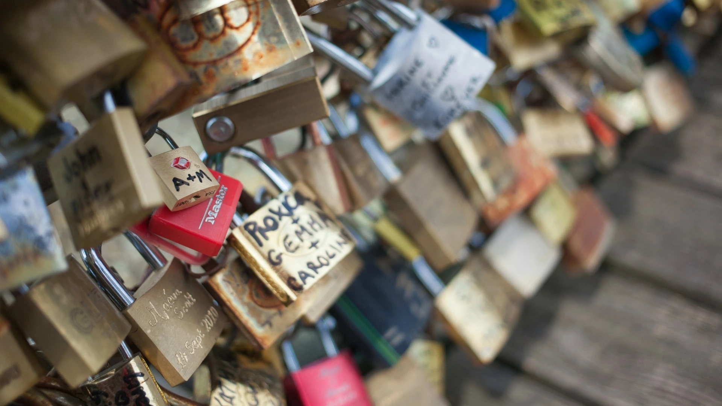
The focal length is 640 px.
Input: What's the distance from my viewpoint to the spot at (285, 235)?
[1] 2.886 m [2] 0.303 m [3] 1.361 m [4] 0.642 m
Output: 2
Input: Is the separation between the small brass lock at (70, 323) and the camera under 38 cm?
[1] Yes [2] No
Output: 1
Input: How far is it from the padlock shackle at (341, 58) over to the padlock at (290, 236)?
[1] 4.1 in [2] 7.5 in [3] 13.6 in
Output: 1
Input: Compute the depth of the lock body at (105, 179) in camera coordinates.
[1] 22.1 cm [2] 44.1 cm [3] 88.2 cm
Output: 1
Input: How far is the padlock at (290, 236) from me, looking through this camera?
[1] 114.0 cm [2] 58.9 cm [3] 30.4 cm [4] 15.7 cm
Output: 3
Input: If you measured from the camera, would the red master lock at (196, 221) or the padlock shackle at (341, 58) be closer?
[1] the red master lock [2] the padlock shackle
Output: 1
